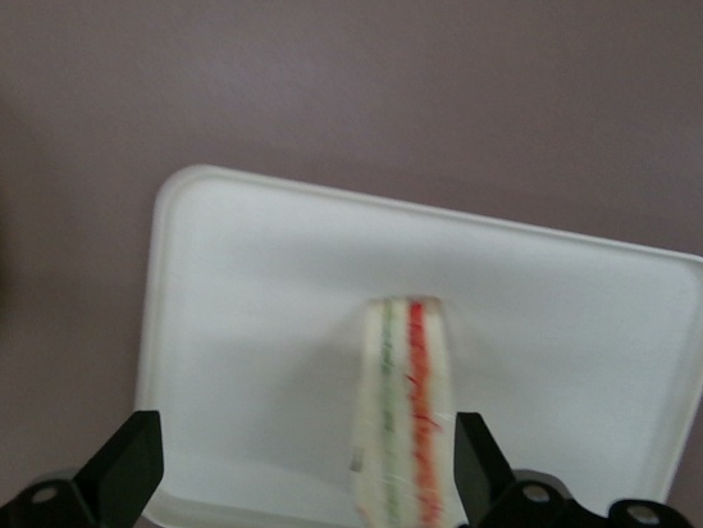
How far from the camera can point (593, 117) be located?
12.26 inches

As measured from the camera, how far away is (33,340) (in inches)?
13.82

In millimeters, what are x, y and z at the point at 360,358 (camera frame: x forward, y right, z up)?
(347, 6, -65)

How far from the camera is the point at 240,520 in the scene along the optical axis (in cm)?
37.4

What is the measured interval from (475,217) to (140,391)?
26.5 cm

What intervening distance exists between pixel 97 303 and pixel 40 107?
13.4cm

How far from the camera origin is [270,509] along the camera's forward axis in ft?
1.222

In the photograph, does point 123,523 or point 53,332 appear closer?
point 123,523

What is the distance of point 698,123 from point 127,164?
0.367 meters

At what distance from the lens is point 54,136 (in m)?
0.322

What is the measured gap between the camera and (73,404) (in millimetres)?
361

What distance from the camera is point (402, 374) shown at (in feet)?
1.070

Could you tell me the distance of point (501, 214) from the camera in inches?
12.80

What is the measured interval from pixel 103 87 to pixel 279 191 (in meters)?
0.131

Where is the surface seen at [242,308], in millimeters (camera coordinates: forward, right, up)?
(341, -75, -30)

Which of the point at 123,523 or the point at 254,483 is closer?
the point at 123,523

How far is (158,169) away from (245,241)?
0.074 m

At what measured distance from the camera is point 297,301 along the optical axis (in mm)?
339

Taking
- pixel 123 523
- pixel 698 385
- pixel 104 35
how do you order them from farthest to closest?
pixel 698 385
pixel 104 35
pixel 123 523

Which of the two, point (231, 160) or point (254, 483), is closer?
point (231, 160)

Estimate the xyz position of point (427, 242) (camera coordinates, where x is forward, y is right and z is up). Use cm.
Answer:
(32.9, 5.0, 1.4)

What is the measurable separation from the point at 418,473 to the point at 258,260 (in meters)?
0.170

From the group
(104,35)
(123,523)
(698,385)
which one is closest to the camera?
(123,523)
